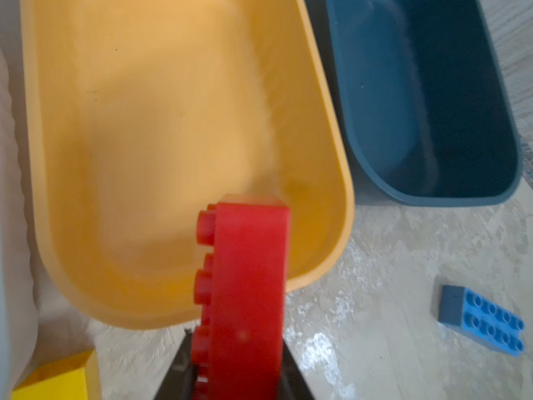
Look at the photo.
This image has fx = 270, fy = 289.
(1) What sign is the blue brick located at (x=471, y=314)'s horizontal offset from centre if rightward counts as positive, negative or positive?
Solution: Positive.
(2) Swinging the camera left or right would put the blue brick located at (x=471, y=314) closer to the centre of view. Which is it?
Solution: Right.
